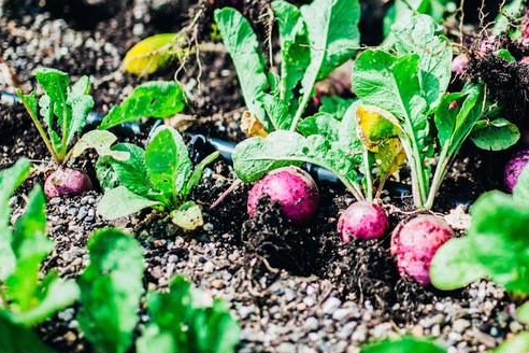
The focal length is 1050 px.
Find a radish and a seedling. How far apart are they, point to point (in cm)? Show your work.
Radish: pixel (287, 193), depth ≈ 62.9 cm
Seedling: pixel (154, 180), depth ≈ 62.2 cm
Difference across the image ≈ 7.8 cm
Depth difference = 62.9 - 62.2 = 0.7 cm
Total distance = √(difference across the image² + depth difference²) = √(7.8² + 0.7²) = 7.8 cm
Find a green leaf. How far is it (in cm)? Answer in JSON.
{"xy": [111, 293], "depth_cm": 53.0}
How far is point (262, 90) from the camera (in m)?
0.713
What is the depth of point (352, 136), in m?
0.654
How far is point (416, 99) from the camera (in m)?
0.636
